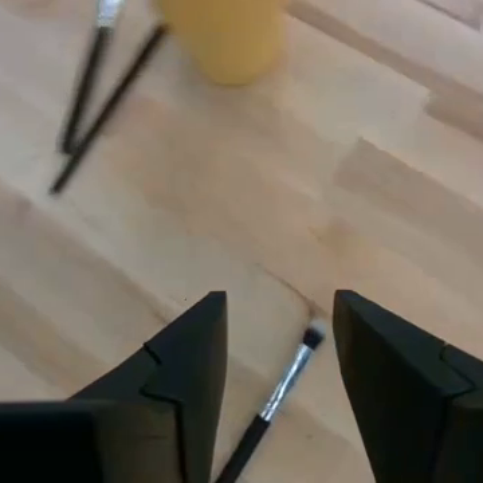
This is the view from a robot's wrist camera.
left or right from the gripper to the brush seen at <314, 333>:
Right.
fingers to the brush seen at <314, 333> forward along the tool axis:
9.2 centimetres.
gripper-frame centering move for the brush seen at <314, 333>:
2.2 centimetres to the right, 6.6 centimetres down.
